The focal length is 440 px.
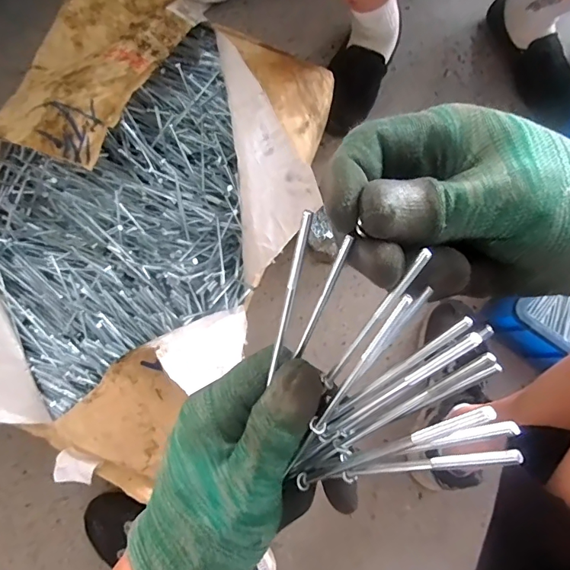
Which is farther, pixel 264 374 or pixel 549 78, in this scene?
pixel 549 78

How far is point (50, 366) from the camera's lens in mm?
606

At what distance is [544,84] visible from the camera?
2.662ft

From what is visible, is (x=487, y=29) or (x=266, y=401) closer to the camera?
(x=266, y=401)

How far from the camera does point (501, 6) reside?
33.02 inches

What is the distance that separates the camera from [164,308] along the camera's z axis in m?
0.637

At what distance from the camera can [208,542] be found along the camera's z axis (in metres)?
0.193

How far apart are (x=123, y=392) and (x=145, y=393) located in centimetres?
2.8

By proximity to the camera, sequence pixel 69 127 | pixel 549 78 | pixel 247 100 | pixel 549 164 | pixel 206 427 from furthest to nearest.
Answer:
pixel 549 78
pixel 247 100
pixel 69 127
pixel 206 427
pixel 549 164

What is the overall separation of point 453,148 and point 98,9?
0.701 metres

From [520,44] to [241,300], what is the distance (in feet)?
2.290

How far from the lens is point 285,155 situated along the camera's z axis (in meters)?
0.682

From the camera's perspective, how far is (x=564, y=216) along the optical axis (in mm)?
172

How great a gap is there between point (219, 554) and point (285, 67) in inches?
27.69

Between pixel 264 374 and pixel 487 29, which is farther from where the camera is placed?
pixel 487 29

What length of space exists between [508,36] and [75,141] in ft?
2.574

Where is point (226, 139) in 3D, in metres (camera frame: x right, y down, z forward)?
(-0.090, -0.225, 0.683)

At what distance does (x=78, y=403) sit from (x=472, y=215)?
60.3 centimetres

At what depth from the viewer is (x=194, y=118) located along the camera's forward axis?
0.713 metres

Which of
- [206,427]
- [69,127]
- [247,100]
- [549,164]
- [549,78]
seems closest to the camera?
[549,164]

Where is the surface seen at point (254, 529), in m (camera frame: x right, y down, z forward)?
(-0.013, 0.109, 0.196)

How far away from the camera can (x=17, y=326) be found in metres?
0.611

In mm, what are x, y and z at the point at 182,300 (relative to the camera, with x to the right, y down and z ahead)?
(-149, 23, 641)
